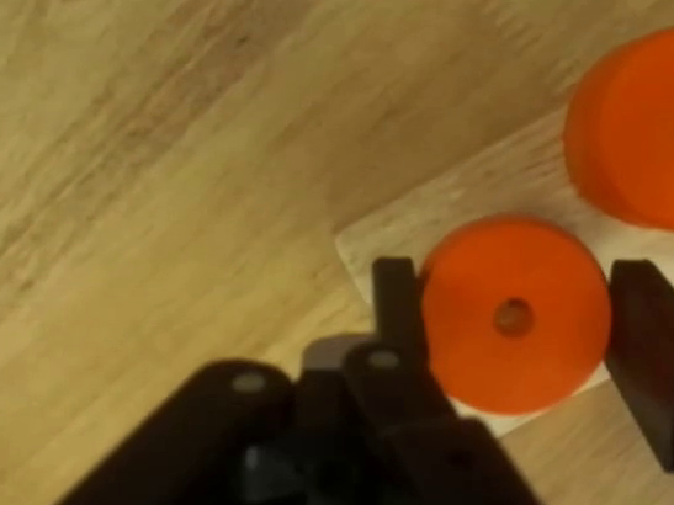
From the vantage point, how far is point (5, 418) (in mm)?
201

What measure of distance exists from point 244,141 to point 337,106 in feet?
0.07

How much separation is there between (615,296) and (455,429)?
0.07m

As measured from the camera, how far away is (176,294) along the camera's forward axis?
19.6 centimetres

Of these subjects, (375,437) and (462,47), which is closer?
(375,437)

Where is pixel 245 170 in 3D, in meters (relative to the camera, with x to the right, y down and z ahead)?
(-0.019, -0.017, 0.192)

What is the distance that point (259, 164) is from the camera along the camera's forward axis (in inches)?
7.53

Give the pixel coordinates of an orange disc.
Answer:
(513, 373)

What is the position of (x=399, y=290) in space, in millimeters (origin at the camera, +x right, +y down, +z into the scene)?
(10, 6, 151)

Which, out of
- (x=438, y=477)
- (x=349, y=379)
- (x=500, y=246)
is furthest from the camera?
(x=500, y=246)

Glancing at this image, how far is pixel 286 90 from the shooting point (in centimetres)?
18.9

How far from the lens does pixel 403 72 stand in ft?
0.62

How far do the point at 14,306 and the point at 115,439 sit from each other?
0.119 ft

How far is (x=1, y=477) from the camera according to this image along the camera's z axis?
0.20 meters

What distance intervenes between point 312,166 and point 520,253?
53mm

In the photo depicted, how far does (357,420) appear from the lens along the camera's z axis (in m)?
0.12

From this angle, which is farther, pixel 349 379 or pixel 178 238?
pixel 178 238

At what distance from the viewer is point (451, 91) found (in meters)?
0.19
